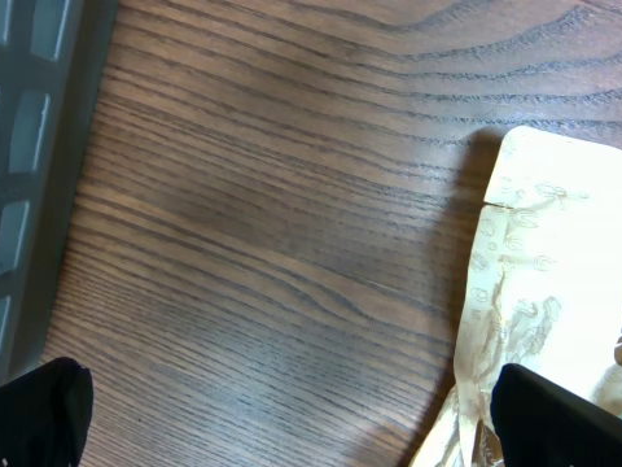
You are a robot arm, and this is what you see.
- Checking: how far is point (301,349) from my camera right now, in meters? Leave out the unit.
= 0.184
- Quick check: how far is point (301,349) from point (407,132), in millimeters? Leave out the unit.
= 100
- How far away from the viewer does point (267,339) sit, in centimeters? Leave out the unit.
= 18.5
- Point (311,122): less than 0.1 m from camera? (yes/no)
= No
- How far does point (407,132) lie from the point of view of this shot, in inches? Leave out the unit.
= 6.5
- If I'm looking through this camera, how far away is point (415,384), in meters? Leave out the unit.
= 0.181
